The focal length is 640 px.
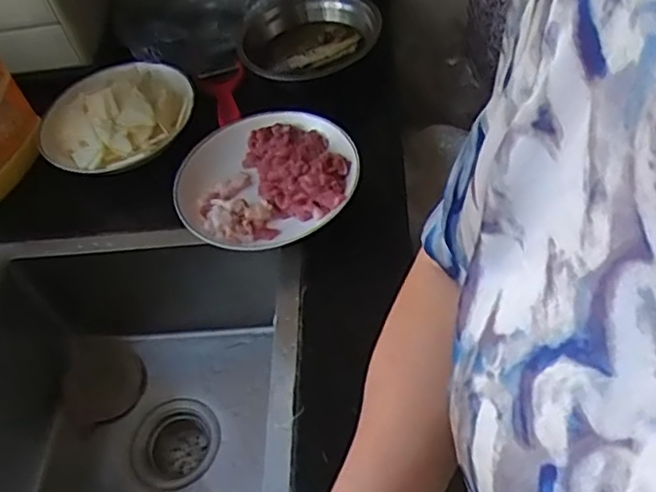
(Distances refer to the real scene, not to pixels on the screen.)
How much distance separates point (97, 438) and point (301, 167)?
39.8 cm

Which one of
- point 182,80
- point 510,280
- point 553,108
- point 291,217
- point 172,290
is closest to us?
point 553,108

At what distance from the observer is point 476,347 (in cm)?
30.3

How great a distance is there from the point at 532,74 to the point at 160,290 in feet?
1.872

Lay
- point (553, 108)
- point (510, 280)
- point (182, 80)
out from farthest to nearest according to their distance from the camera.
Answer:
point (182, 80), point (510, 280), point (553, 108)

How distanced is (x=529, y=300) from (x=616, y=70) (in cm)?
9.9

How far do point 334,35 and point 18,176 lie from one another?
0.444m

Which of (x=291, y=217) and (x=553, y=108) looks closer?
(x=553, y=108)

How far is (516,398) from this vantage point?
0.276m

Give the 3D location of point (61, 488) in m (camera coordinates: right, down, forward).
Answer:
(-0.296, 0.269, 0.698)

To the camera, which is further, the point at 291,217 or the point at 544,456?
the point at 291,217

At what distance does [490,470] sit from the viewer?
0.936 feet

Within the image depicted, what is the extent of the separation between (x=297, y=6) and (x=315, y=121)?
24.3cm

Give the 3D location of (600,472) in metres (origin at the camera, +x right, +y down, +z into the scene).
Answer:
(0.104, 0.087, 0.249)

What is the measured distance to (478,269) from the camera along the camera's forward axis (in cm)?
31.7

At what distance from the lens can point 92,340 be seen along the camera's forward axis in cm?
82.2

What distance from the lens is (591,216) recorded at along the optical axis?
0.249 m

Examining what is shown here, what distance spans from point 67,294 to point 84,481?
0.217 m

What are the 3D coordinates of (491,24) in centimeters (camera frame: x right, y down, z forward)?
(21.7, -29.4, 86.2)

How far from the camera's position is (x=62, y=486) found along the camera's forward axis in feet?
2.292

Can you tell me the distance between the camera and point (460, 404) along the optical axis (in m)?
0.305

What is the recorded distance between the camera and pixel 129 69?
2.821ft

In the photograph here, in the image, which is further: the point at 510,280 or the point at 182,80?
the point at 182,80
